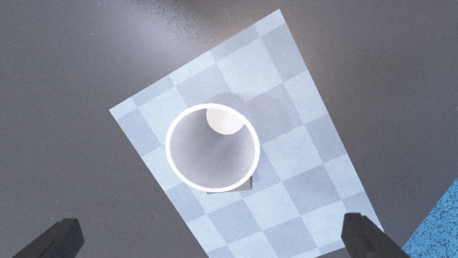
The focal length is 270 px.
How much left-right adjustment before the fingers are lined up with pixel (87, 54) in cm? No need to be exact. Tell me briefly.
About 14 cm to the left, I think.
depth of the cup
(Unit: cm) No need to be exact. Answer in a sentence.
I'd estimate 27 cm.
how far left-right is pixel (406, 32) relative to the hand
(Unit: cm) No need to be exact. Tell me briefly.
Estimate: 17 cm to the right.
what correction lines the end effector up with pixel (117, 88)? horizontal and vertical
(Unit: cm) No need to be exact. Answer in a sentence.
Move the gripper 11 cm to the left and 1 cm up.
by how far is pixel (87, 54) above or below the gripper axis in the wrist cam image
(Unit: cm) No need to be exact. Tell me briefly.
Estimate: 5 cm up.
Please estimate how far pixel (87, 54) lies ahead of the gripper tips along its pointing axis. (Unit: cm) No need to be exact. Tell me briefly.
20 cm in the pointing direction.
